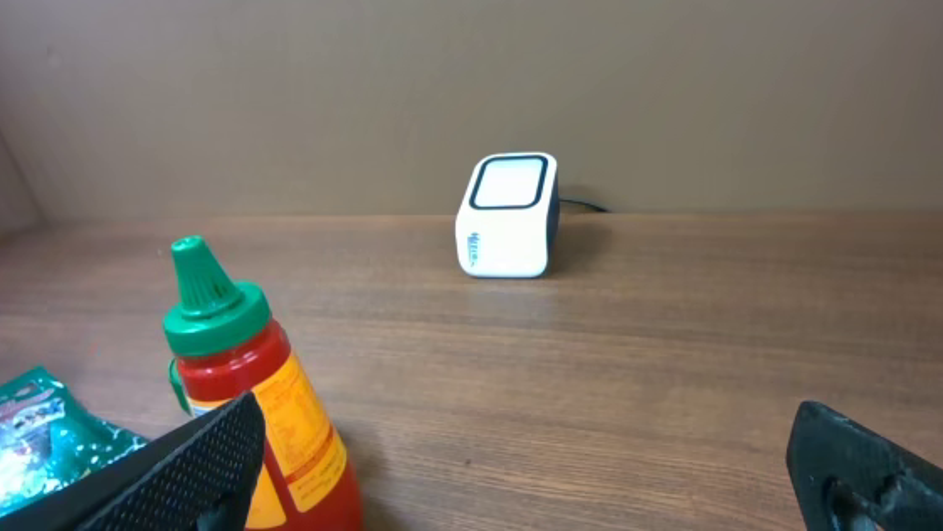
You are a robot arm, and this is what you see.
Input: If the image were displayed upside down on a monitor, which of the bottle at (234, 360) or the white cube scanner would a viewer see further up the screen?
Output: the bottle
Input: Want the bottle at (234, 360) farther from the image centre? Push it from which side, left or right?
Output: right
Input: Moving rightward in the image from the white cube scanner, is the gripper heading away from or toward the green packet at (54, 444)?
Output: away from
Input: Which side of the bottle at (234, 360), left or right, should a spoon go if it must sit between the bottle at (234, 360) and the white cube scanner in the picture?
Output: right
